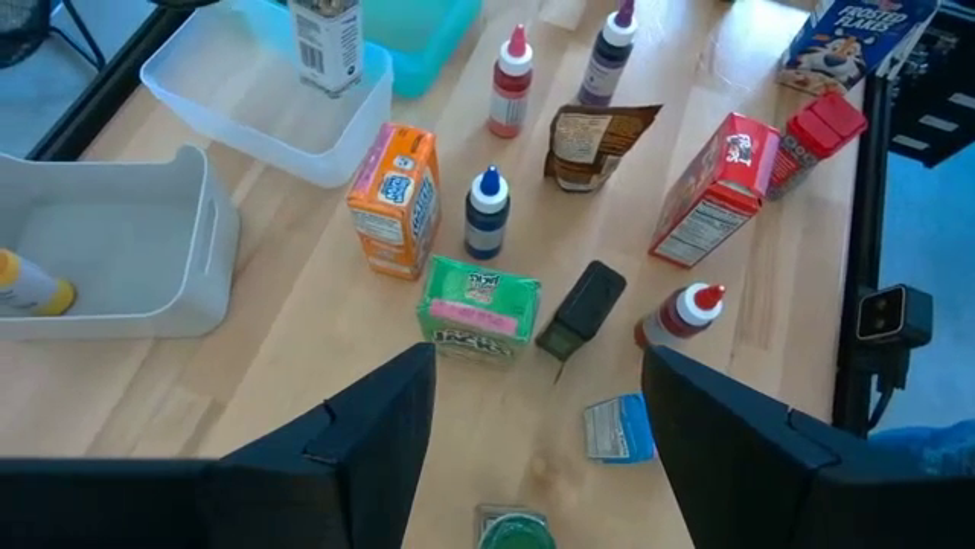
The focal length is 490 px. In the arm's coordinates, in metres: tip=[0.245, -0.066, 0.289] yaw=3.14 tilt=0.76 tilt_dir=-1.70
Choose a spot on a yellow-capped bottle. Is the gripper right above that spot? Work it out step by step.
Yellow-capped bottle: at (41, 295)
Where the gripper would land: (462, 454)
Gap right in the picture ≈ -0.323 m
Gap up in the picture ≈ 0.110 m
Picture right, in the arm's axes = (cos(yaw), sin(yaw)) = (cos(3.14), sin(3.14)) = (-1.000, 0.002)
Picture up, in the arm's axes = (-sin(yaw), cos(yaw)) = (-0.002, -1.000)
Move = gap right · picture right + gap up · picture up = -0.323 · (-1.000, 0.002) + 0.110 · (-0.002, -1.000) = (0.323, -0.111) m
Target = tip + move = (0.245, -0.066) + (0.323, -0.111) = (0.568, -0.177) m
Length of the move = √(0.323² + (-0.111)²) = 0.342 m
Lined up (within 0.02 m)? 0.342 ≥ 0.02, so no
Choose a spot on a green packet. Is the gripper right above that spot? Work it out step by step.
Green packet: at (479, 304)
Where the gripper would land: (462, 454)
Gap right in the picture ≈ 0.001 m
Gap up in the picture ≈ 0.078 m
Picture right, in the arm's axes = (cos(yaw), sin(yaw)) = (cos(3.14), sin(3.14)) = (-1.000, 0.002)
Picture up, in the arm's axes = (-sin(yaw), cos(yaw)) = (-0.002, -1.000)
Move = gap right · picture right + gap up · picture up = 0.001 · (-1.000, 0.002) + 0.078 · (-0.002, -1.000) = (-0.001, -0.078) m
Target = tip + move = (0.245, -0.066) + (-0.001, -0.078) = (0.244, -0.144) m
Length of the move = √((-0.001)² + (-0.078)²) = 0.078 m
Lined up (within 0.02 m)? 0.078 ≥ 0.02, so no
